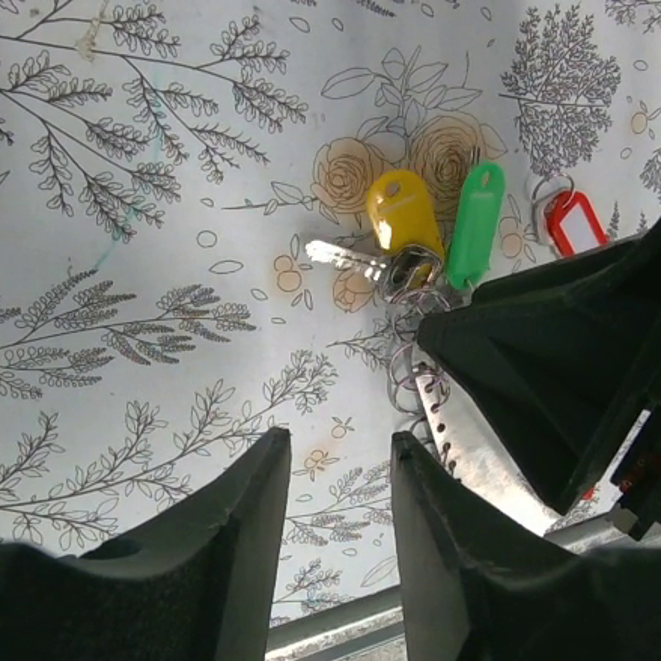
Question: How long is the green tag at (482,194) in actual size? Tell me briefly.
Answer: close to 48 mm

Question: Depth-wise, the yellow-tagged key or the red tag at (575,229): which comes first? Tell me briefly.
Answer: The yellow-tagged key, by the look of it.

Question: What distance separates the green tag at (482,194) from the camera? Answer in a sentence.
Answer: That's 221 mm.

